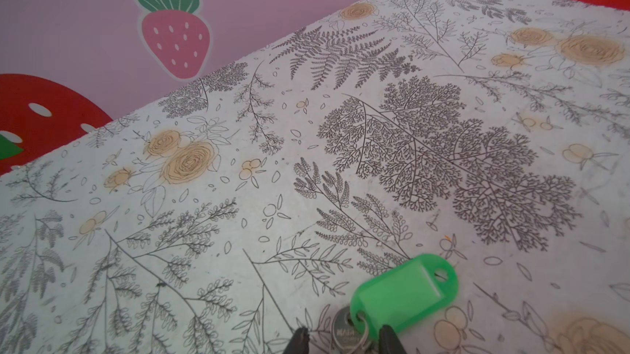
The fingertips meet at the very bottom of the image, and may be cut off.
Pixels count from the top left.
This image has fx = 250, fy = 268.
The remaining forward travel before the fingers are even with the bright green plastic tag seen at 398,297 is 1.5 cm.
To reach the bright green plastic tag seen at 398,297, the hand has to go right.
